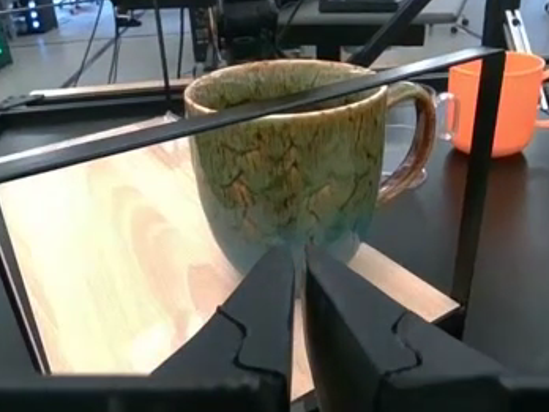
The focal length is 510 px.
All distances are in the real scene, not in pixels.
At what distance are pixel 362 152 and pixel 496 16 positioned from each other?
1.918ft

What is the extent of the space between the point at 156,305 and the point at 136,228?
0.09 meters

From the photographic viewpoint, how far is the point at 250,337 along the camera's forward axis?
67 mm

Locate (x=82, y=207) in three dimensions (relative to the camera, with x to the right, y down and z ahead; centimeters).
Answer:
(-15.0, 0.1, 39.2)

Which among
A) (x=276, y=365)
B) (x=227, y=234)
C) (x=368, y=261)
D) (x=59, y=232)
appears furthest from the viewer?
(x=59, y=232)

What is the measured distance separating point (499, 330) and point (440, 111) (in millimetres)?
249

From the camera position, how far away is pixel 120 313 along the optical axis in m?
0.28

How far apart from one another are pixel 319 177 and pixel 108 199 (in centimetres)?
23.0

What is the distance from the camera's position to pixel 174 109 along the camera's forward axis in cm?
72.6

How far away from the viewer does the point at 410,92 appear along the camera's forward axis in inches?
11.06

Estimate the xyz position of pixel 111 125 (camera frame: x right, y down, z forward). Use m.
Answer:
(-0.226, -0.111, 0.689)

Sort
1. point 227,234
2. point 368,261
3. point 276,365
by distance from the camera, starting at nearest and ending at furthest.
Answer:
point 276,365 → point 227,234 → point 368,261

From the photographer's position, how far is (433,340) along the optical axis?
67 millimetres

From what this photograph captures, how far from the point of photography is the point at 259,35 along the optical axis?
2.324 ft

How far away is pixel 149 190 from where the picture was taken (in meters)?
0.41

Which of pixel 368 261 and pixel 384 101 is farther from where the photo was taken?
pixel 368 261

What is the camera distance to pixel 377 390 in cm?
6.3

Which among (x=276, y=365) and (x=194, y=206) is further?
(x=194, y=206)

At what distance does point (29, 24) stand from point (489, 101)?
5441 mm

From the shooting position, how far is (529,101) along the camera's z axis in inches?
19.16

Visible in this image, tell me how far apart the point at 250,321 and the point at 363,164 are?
0.584 ft

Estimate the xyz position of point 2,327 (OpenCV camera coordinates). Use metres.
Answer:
(-0.187, 0.083, 0.344)

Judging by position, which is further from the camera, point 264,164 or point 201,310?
point 201,310
